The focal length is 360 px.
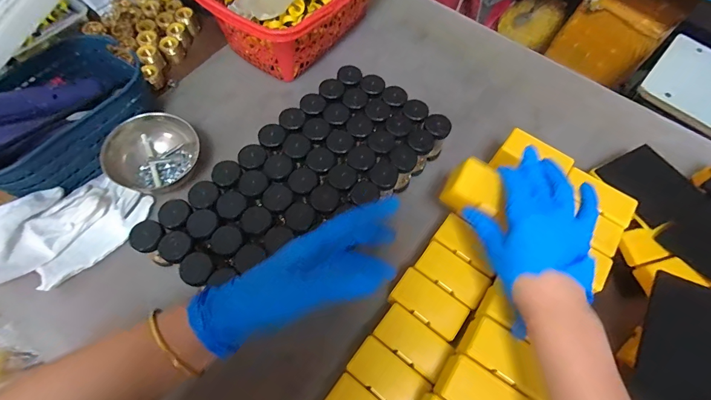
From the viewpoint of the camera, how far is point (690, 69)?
0.85 m

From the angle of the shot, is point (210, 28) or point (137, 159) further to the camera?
point (210, 28)

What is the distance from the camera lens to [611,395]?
0.800 feet

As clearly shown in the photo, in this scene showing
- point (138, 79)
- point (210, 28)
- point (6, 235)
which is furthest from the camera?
point (210, 28)

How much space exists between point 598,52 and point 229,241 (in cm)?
125.2

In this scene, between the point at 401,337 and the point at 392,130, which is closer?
the point at 401,337

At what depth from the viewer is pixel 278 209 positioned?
0.41 metres

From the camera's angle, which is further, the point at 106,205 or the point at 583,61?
the point at 583,61

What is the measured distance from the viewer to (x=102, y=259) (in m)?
0.43

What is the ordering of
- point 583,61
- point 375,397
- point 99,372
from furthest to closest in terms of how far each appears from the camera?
point 583,61
point 375,397
point 99,372

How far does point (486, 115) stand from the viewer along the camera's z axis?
0.57 metres

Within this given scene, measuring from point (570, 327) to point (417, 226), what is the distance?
23.5 cm

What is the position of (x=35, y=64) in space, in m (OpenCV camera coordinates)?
(-0.416, -0.177, 0.473)

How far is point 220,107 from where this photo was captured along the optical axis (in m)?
0.54

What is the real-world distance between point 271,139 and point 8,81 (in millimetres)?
340

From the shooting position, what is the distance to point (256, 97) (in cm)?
55.0

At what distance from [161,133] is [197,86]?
0.412 feet

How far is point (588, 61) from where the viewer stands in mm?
1151

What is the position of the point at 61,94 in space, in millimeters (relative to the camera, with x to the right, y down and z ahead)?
(-375, -135, 463)

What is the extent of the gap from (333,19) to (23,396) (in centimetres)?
52.1

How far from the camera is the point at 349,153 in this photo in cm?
45.0

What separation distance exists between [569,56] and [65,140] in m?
1.33

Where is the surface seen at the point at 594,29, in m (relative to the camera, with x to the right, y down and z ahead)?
(0.718, -0.511, 1.090)
